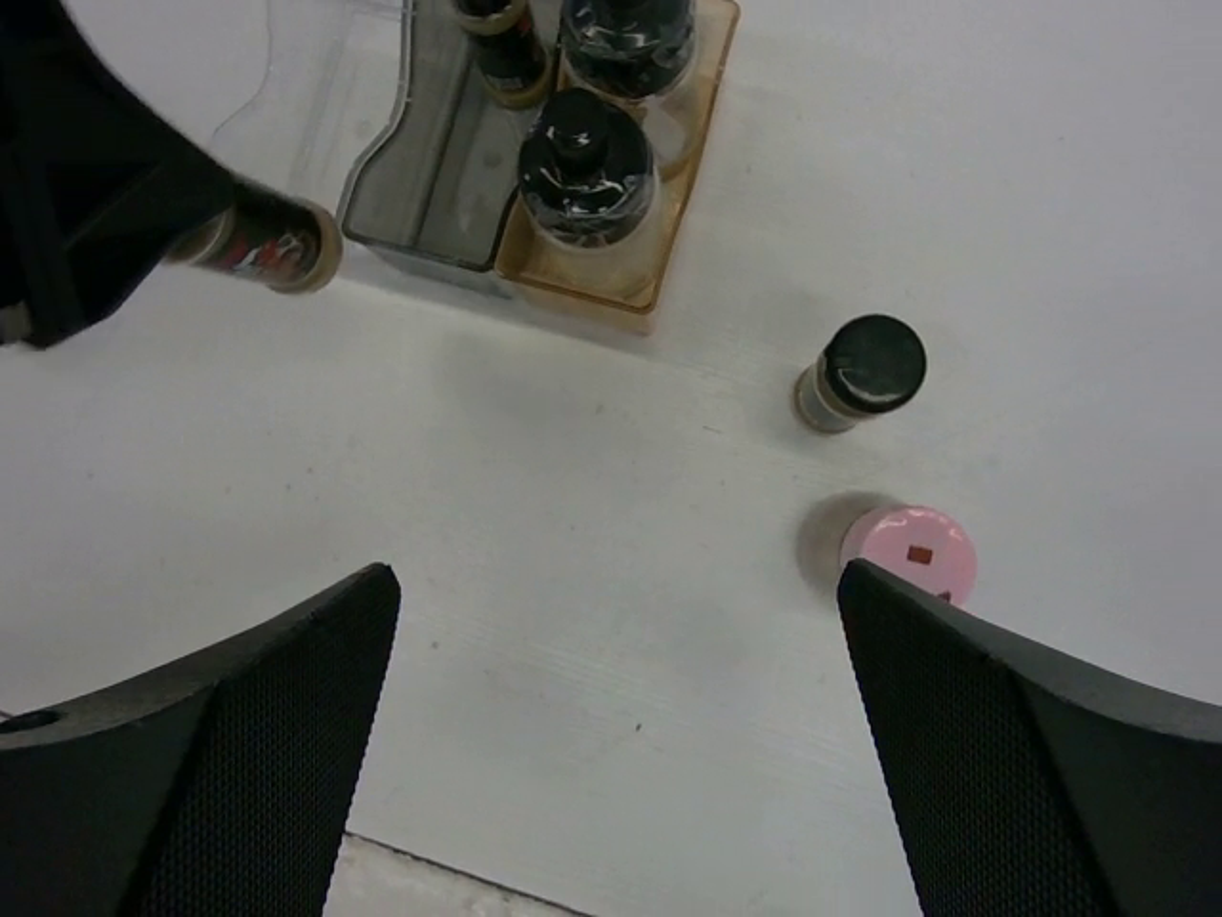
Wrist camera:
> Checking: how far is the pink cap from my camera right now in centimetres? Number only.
29.9
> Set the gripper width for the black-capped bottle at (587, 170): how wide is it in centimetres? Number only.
6.0
